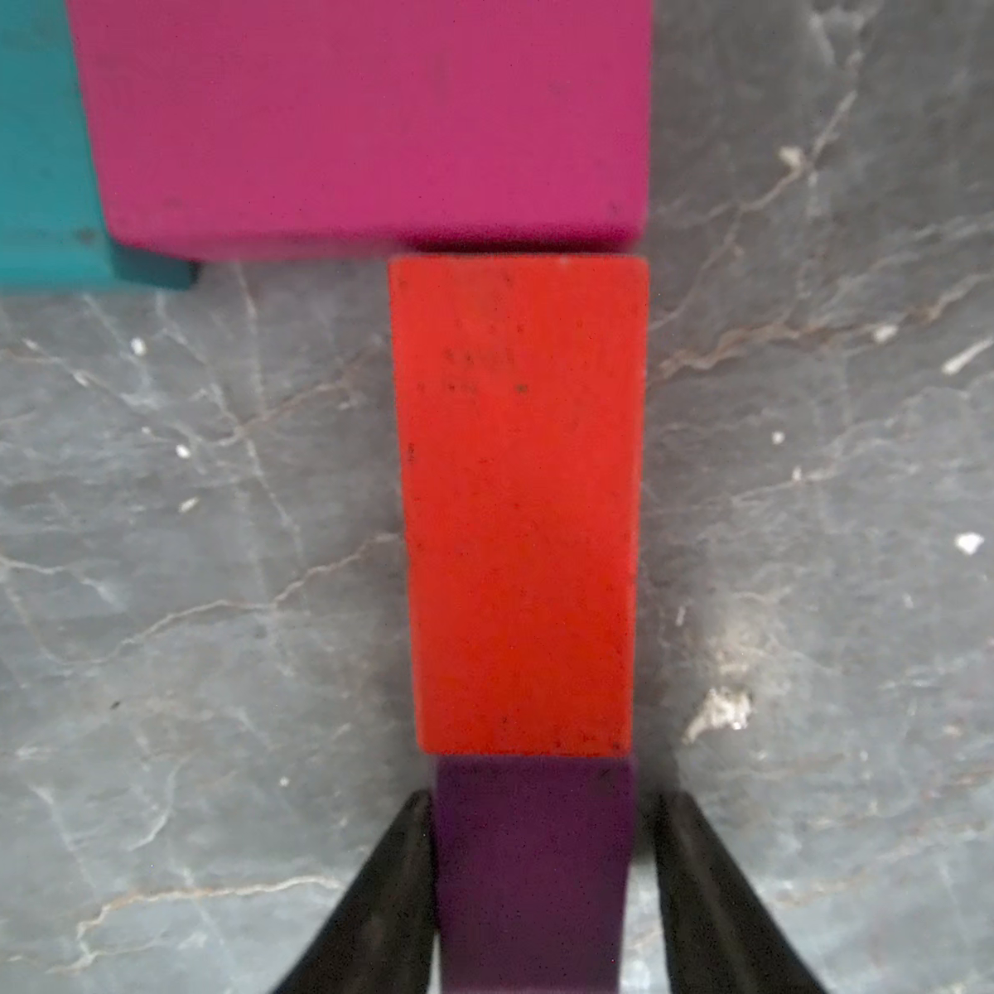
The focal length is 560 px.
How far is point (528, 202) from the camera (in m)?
0.06
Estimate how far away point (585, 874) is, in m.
0.08
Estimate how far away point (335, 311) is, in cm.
7.8
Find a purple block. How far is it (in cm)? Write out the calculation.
Position in the image: (531, 870)
Endpoints: (436, 874), (628, 874)
Size in the image = 628 − 436 = 192 px
True size ≈ 2.8 cm
Depth = focal length × true size ÷ size in the image = 560 × 2.8 ÷ 192 = 8.2 cm
